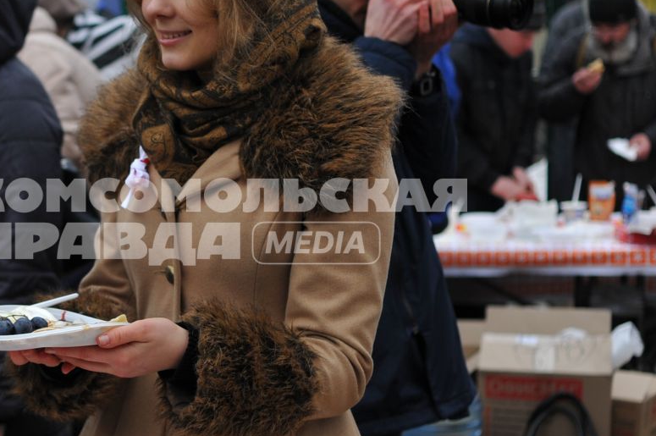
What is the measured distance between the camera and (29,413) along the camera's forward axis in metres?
2.99

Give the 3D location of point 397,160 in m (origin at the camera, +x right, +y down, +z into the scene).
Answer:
(0.15, -0.13, 2.71)

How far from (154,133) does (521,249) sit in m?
3.61

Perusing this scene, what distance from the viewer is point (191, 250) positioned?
214 centimetres

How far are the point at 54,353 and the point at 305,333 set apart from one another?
0.44 meters

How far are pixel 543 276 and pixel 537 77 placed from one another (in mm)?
1869

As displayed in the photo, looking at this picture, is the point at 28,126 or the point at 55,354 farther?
the point at 28,126

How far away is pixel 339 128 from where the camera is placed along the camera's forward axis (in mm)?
2051

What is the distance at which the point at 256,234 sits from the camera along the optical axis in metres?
2.10

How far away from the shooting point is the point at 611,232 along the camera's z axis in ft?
19.2

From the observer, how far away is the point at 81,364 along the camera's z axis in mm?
1987

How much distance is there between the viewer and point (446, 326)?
2.81m

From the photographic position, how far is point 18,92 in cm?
316

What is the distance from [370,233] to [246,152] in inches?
10.0

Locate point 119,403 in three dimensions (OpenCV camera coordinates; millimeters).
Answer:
(-390, 349, 2228)

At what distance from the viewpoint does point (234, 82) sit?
6.83ft

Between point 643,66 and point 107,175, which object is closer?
point 107,175

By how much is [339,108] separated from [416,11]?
69 cm

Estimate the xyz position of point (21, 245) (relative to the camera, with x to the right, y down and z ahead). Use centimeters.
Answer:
(-78, 7, 300)

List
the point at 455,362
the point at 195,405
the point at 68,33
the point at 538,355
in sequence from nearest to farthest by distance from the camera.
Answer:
the point at 195,405, the point at 455,362, the point at 538,355, the point at 68,33

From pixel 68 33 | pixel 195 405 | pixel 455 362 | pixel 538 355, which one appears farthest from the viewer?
pixel 68 33

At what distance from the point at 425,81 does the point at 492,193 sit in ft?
12.5
